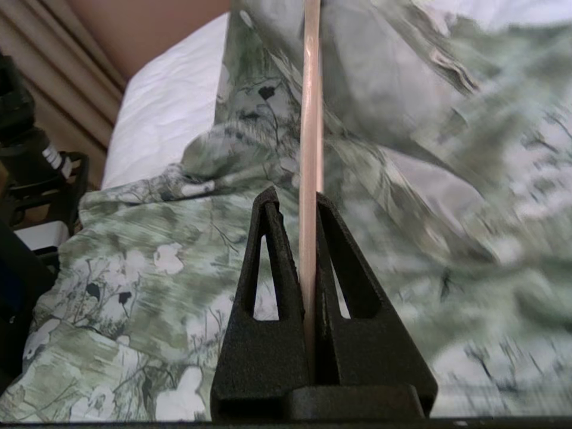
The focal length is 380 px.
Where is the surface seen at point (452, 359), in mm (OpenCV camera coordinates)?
(93, 81, 217)

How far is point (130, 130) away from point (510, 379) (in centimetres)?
71.5

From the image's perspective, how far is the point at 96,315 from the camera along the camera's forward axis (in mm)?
388

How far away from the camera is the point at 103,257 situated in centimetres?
43.9

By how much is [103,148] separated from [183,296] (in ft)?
4.99

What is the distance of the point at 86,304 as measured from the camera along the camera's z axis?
40.1cm

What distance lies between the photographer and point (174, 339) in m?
0.34

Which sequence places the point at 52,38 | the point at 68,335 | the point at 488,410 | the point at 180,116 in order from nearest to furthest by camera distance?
1. the point at 488,410
2. the point at 68,335
3. the point at 180,116
4. the point at 52,38

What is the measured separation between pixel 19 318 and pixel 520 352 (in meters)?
0.47

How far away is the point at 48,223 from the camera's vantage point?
559mm

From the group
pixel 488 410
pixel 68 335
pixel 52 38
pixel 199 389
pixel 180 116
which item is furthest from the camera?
pixel 52 38

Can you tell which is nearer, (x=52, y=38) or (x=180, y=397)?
(x=180, y=397)

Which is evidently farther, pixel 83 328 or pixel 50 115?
pixel 50 115

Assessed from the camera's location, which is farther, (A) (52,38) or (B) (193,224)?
(A) (52,38)

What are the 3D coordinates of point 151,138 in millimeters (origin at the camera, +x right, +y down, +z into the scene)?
(-237, -133, 656)

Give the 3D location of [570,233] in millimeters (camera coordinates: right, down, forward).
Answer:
(168, 11, 233)

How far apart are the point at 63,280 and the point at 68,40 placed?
4.369 feet

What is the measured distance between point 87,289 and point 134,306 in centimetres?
7.4

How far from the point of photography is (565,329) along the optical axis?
20.1 centimetres

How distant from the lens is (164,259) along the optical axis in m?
0.40

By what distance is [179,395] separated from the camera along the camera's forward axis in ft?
0.90

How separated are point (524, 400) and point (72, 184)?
0.69 m

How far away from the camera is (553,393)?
0.627 ft
